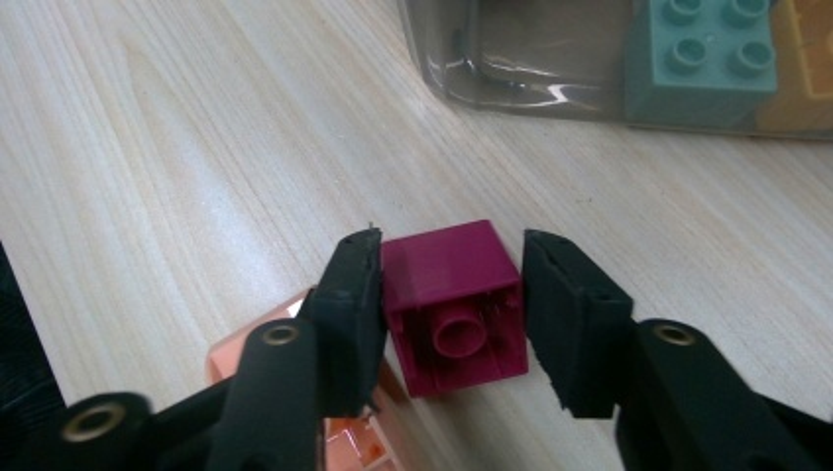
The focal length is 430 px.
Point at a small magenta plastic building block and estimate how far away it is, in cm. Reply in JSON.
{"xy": [452, 289], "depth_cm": 8.3}
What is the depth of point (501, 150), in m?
0.139
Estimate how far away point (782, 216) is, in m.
0.126
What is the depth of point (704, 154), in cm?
13.4
